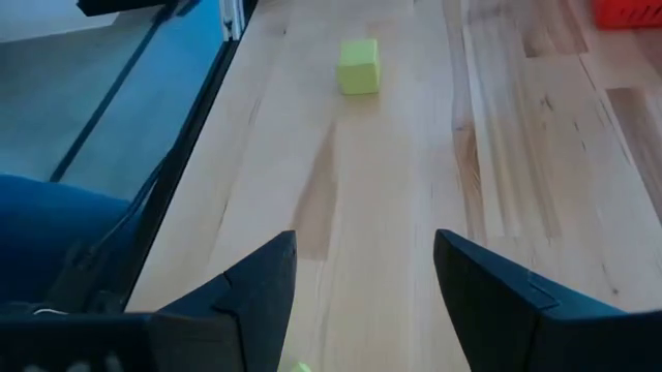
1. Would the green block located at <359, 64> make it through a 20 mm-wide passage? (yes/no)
No
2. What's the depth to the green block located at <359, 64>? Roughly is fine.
Estimated at 25 cm.
